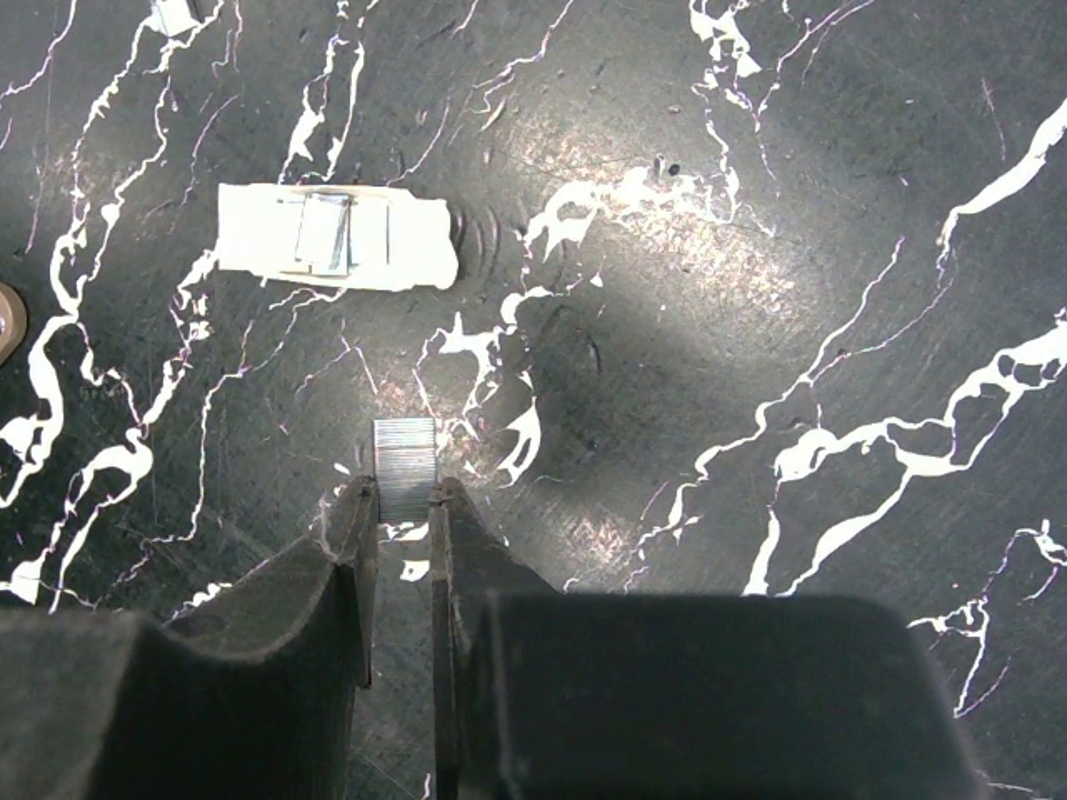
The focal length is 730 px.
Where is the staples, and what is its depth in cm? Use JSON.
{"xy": [405, 465], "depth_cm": 14.5}
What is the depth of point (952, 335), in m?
0.212
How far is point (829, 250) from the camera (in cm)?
21.5
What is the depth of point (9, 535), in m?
0.295
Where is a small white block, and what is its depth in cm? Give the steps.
Location: (337, 237)
Endpoints: (337, 285), (338, 185)
Size in pixels = sqrt((338 - 337)^2 + (285 - 185)^2) = 100 px
True size ≈ 3.2 cm
Distance = focal length * true size / size in pixels = 730 * 3.2 / 100 = 23.4 cm
